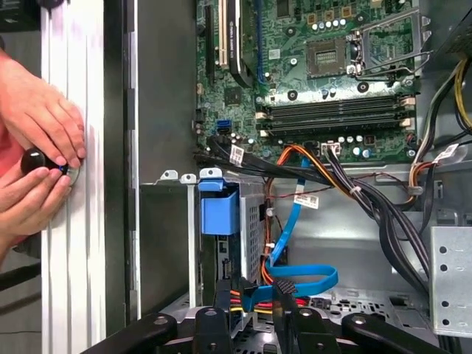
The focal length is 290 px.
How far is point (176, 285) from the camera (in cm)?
30.8
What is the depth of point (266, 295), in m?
0.164
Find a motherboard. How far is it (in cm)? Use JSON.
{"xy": [299, 71], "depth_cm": 33.5}
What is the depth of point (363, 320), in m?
0.108
